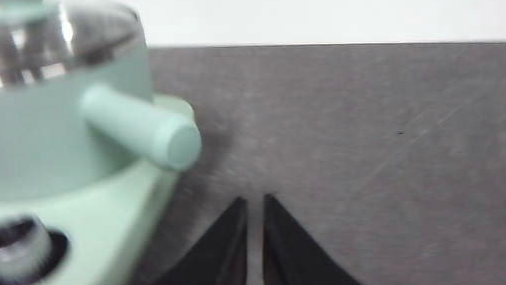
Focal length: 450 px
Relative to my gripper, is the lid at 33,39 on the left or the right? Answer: Should be left.
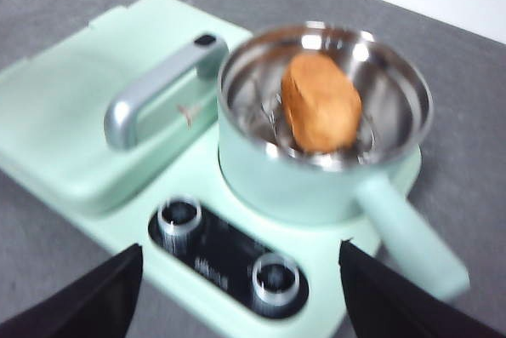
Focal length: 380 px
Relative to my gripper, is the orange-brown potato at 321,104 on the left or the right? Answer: Should be right.
